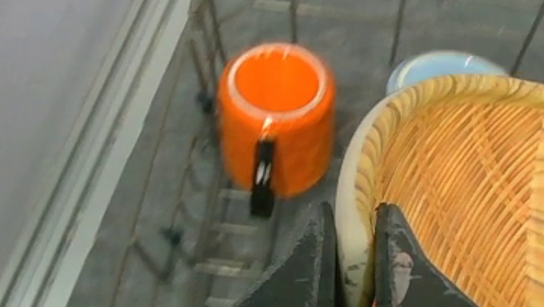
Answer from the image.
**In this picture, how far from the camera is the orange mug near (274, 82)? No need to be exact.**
The depth is 47 centimetres.

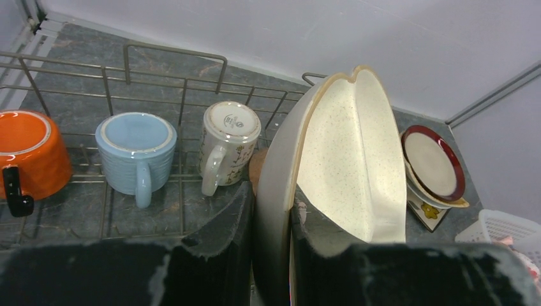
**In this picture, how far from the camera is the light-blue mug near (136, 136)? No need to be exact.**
The depth is 38 centimetres.

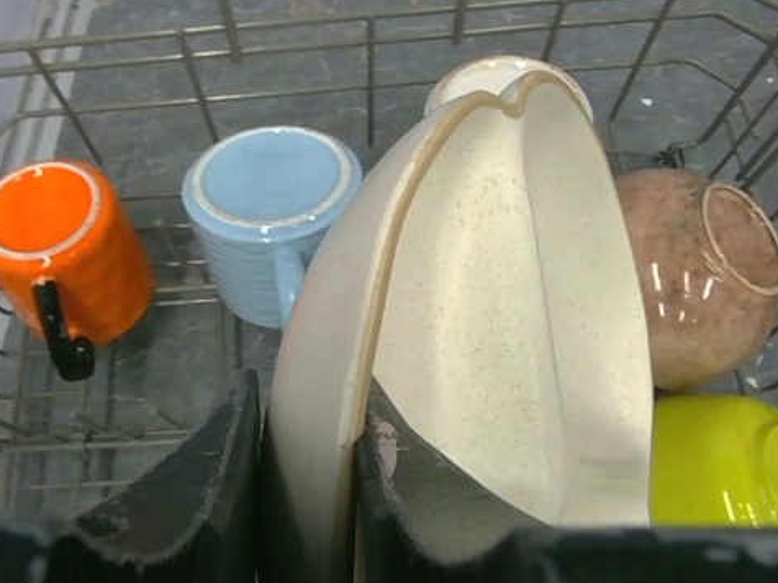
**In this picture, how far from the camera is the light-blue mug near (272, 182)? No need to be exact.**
The depth is 40 centimetres.

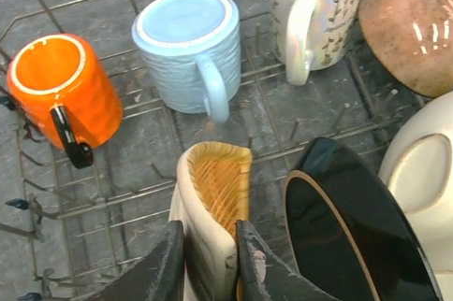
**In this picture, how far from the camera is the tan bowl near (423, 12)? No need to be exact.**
The depth is 35 centimetres.

